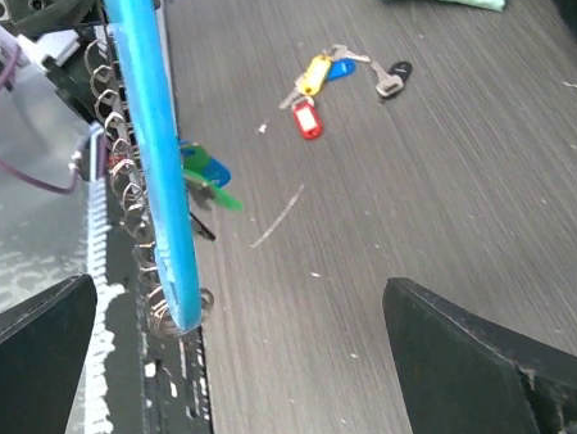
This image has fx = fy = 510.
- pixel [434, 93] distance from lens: 49.3 centimeters
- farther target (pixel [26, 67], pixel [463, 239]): pixel [26, 67]
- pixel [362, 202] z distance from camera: 46.3 centimeters
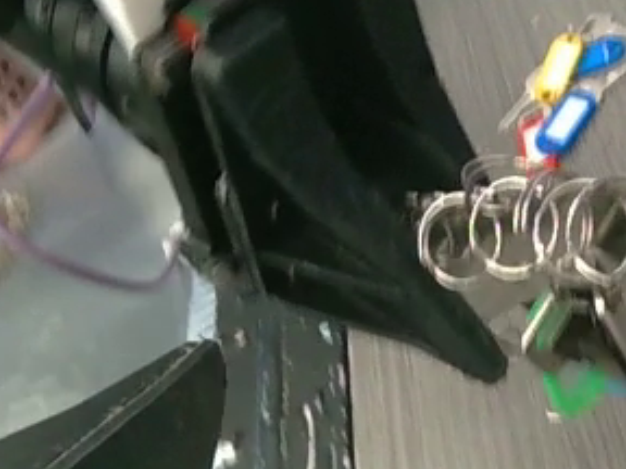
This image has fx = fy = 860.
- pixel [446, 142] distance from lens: 24.3 centimeters
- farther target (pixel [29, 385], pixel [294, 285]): pixel [29, 385]
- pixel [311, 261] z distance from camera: 25.2 centimeters
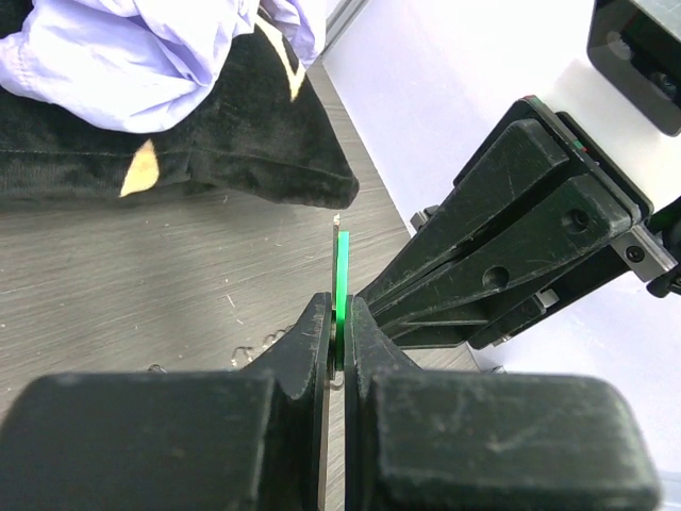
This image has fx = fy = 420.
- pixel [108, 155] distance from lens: 32.8 centimeters
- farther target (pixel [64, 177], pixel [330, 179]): pixel [330, 179]
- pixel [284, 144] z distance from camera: 41.8 centimeters
